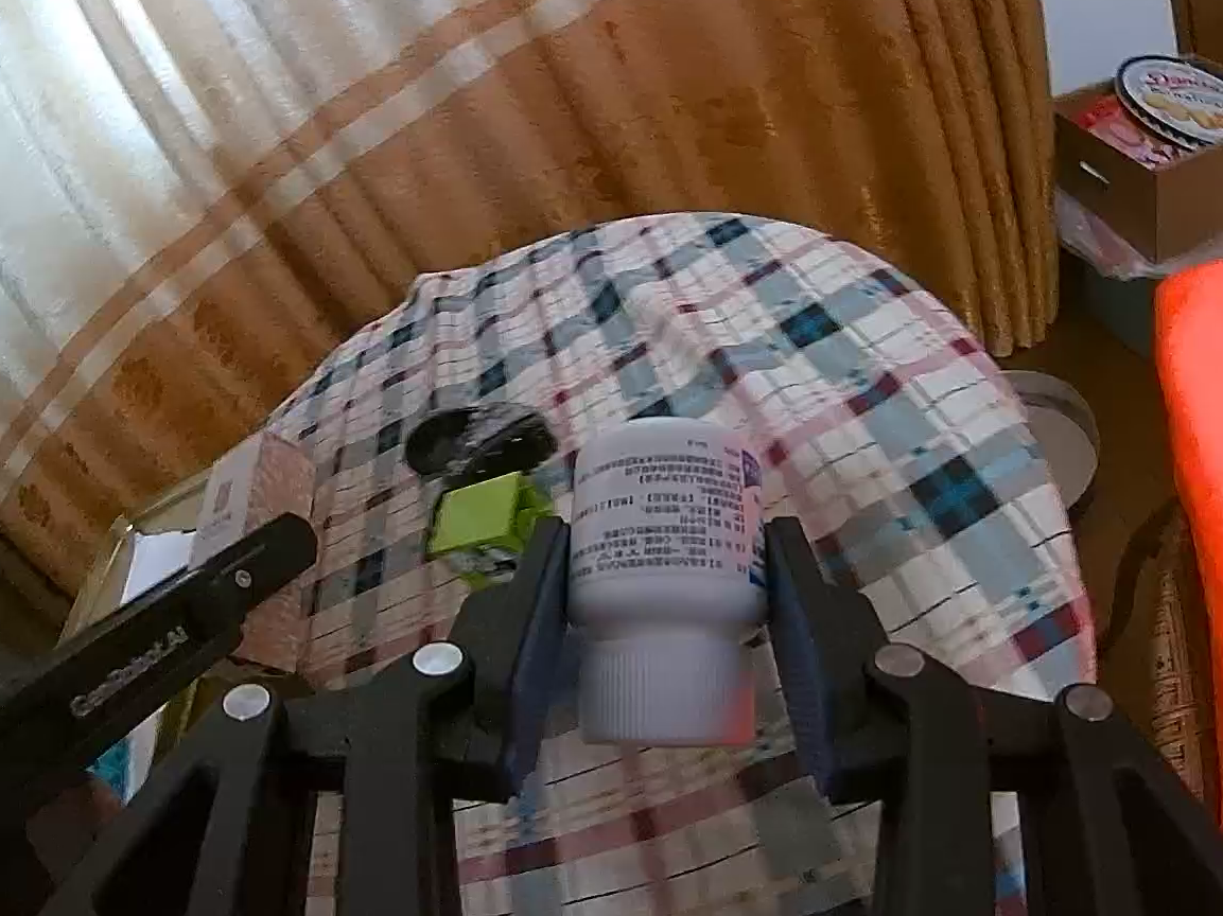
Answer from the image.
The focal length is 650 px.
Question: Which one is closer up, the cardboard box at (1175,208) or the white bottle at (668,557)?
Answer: The white bottle.

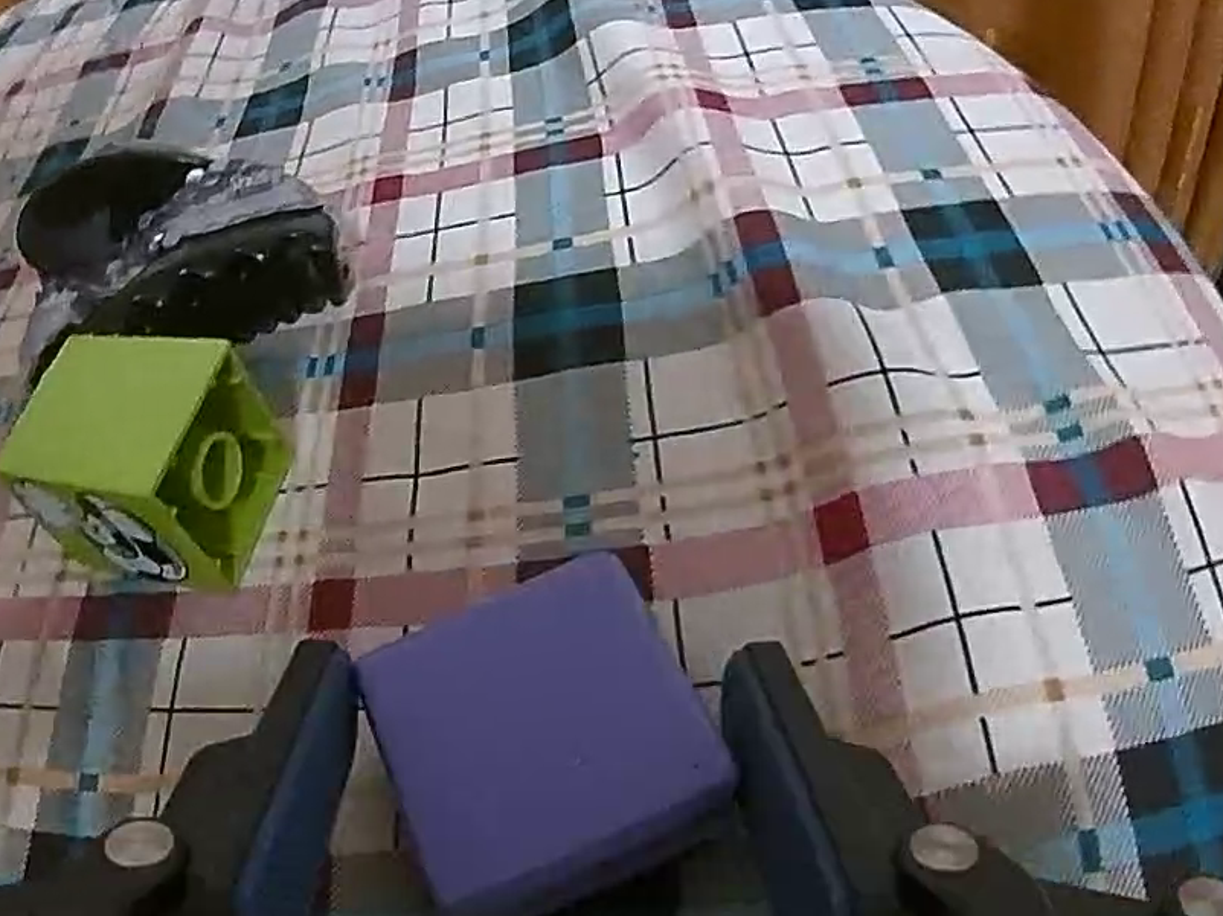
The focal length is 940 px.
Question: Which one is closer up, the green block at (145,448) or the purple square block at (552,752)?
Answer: The purple square block.

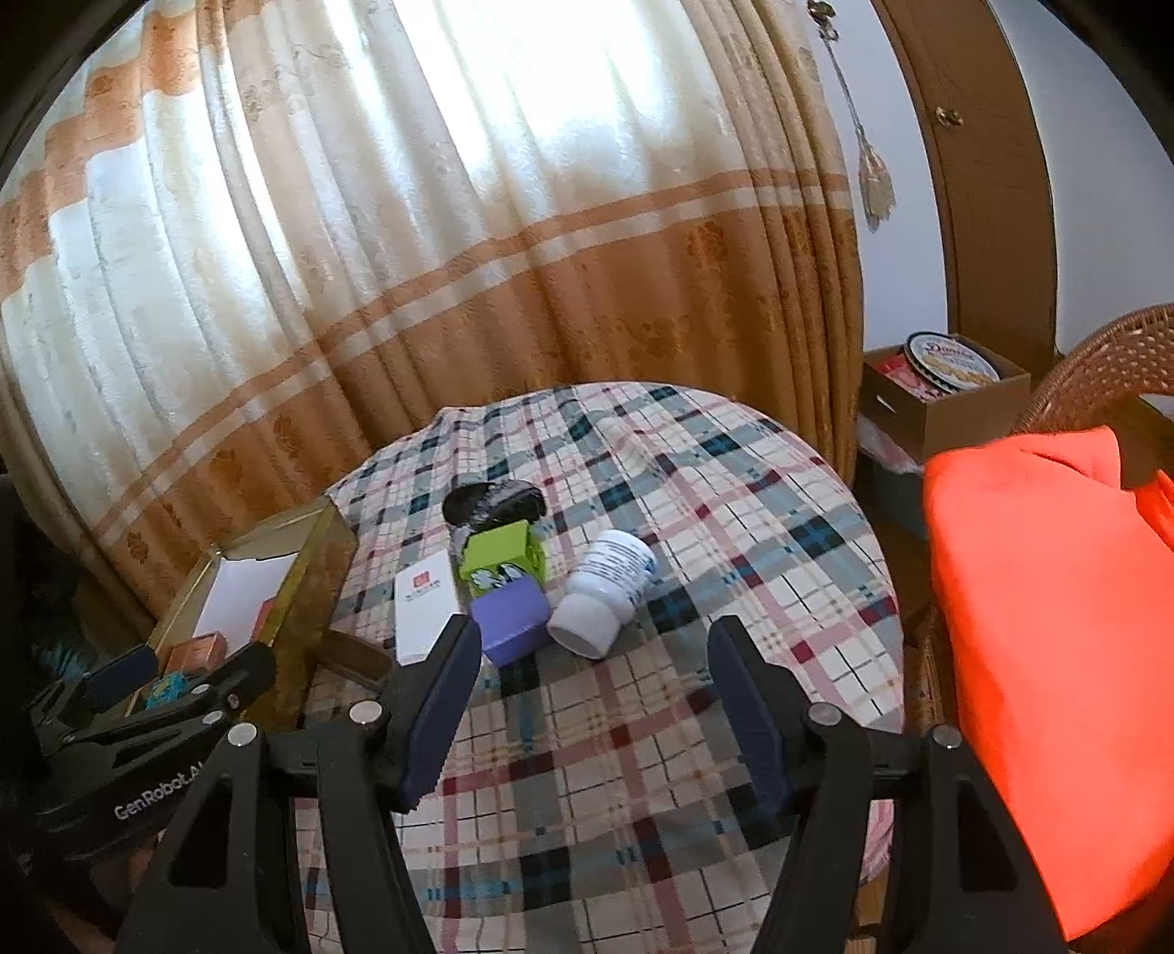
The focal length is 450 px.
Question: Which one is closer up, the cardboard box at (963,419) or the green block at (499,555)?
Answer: The green block.

